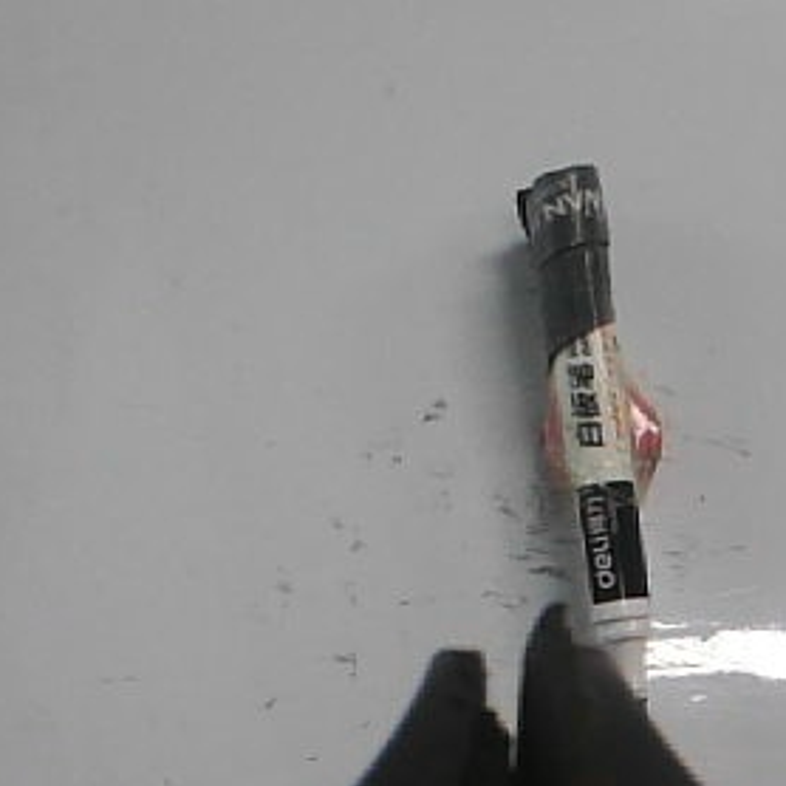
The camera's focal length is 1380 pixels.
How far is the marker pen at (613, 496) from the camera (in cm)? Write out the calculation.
True size ≈ 12.4 cm
Endpoints: (559, 172), (644, 682)
Size in pixels = √((644 - 559)² + (682 - 172)²) = 517 px
Depth = focal length · true size / size in pixels = 1380 · 12.4 / 517 = 33.1 cm
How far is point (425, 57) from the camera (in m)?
0.373
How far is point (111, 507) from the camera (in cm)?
34.9
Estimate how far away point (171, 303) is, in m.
0.359
